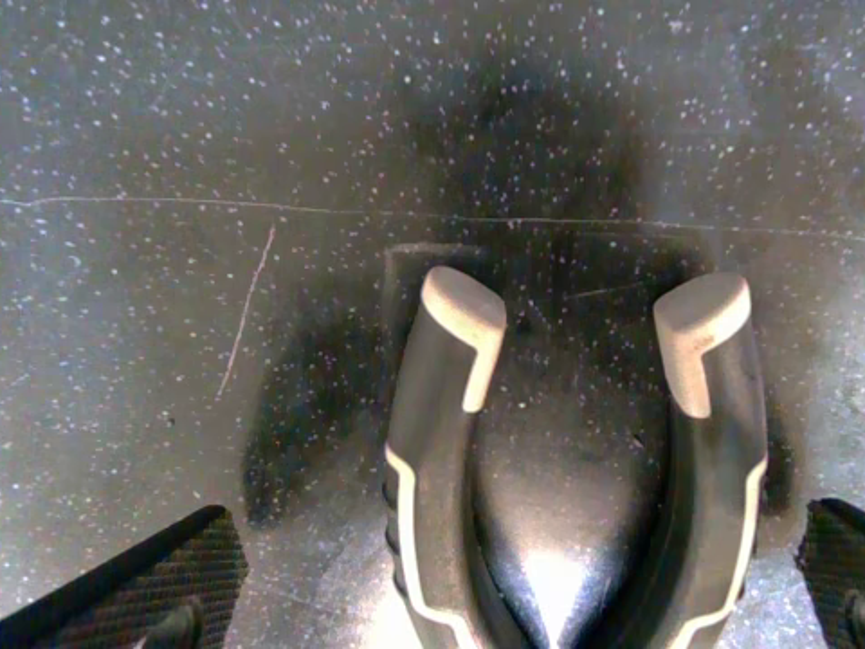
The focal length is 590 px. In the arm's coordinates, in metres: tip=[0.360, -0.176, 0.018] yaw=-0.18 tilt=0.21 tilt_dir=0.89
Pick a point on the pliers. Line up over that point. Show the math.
Pliers: pixel (440, 415)
Spot straight below the gripper: (508, 521)
Offset right in the image ≈ -0.009 m
Offset up in the image ≈ 0.027 m
Image right, in the arm's axes = (cos(yaw), sin(yaw)) = (cos(-0.18), sin(-0.18)) = (0.984, -0.179)
Image up, in the arm's axes = (-sin(yaw), cos(yaw)) = (0.179, 0.984)
Move = offset right × image right + offset up × image up = -0.009 × (0.984, -0.179) + 0.027 × (0.179, 0.984) = (-0.004, 0.028) m
Target = tip + move = (0.360, -0.176) + (-0.004, 0.028) = (0.356, -0.148) m
Distance to move = √((-0.004)² + 0.028²) = 0.028 m
Lined up before the move (within 0.02 m)? 0.028 ≥ 0.02, so no
